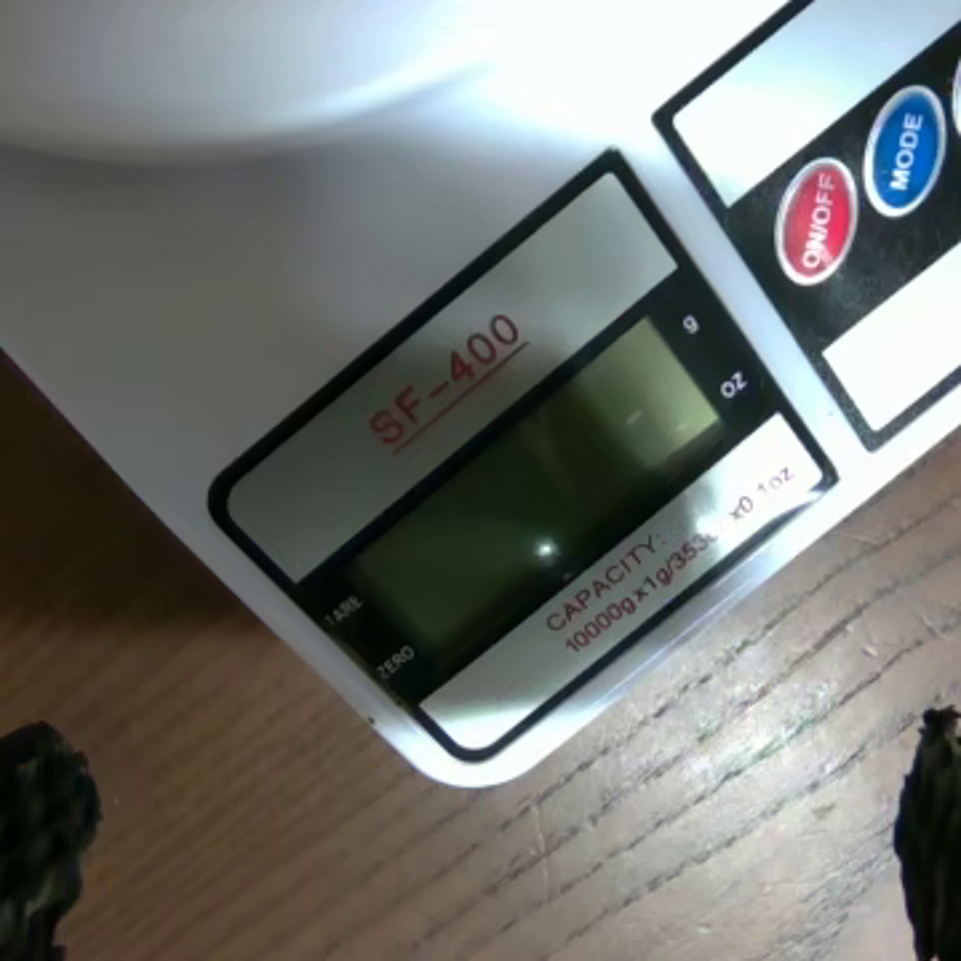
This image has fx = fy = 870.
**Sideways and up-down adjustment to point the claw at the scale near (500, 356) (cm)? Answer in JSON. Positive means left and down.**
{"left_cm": -0.1, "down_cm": -3.8}

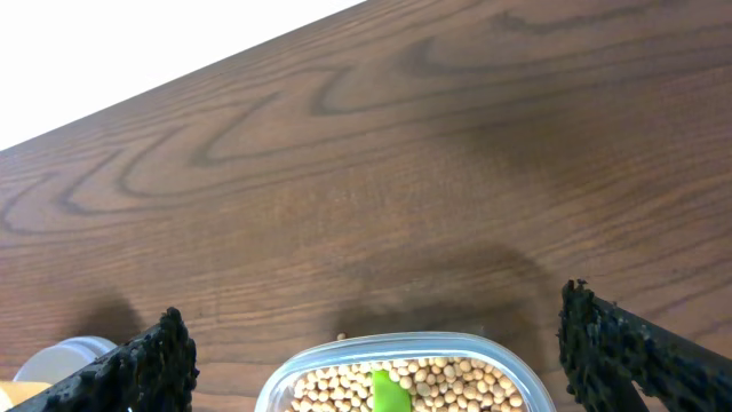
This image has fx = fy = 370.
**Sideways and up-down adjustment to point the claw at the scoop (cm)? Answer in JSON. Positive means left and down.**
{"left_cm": -1.7, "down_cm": 11.8}

